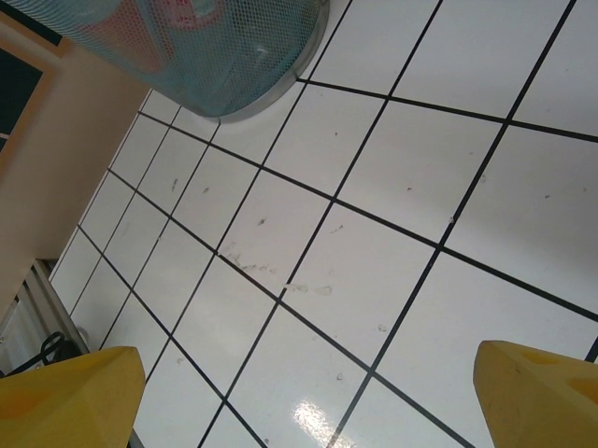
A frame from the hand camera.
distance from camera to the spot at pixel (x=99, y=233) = 20.7 in
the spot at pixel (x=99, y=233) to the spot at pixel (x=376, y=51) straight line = 17.3 in
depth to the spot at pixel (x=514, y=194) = 9.5 in
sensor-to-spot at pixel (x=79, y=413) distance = 2.7 in
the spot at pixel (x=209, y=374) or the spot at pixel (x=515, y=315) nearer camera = The spot at pixel (x=515, y=315)
